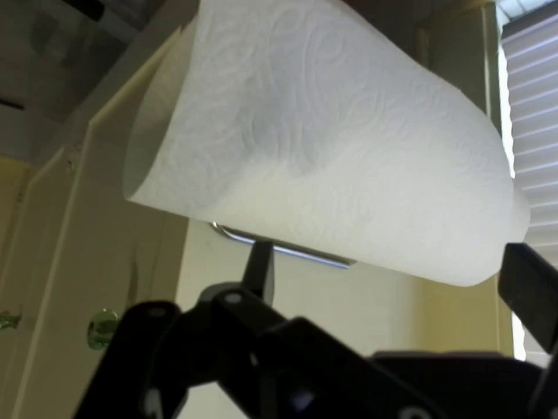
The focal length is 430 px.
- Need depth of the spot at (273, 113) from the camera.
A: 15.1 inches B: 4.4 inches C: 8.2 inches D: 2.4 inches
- C
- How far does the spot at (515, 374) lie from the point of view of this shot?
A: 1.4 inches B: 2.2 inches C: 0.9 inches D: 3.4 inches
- D
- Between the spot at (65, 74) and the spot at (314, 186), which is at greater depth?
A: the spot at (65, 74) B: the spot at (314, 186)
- A
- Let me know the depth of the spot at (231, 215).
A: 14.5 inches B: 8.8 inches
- B
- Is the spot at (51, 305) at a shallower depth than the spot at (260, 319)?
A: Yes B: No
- B
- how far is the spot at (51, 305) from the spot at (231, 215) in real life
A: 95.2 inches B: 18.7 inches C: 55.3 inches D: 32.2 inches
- B
